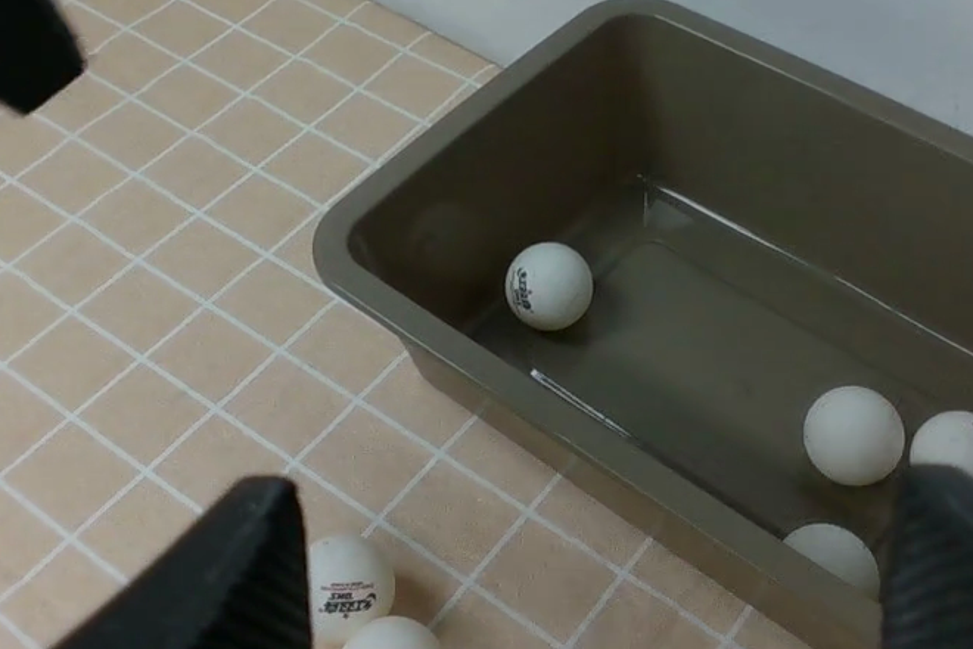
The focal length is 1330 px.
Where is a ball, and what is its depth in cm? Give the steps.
Location: (855, 429)
Opposite edges: (804, 436), (904, 436)
Size in the image = 904 - 804 = 100 px
Physical size ~ 4.0 cm
Distance = focal length * physical size / size in the image = 1330 * 4.0 / 100 = 53.2 cm
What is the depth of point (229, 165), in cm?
69.9
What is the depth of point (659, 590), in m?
0.526
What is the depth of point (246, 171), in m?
0.695
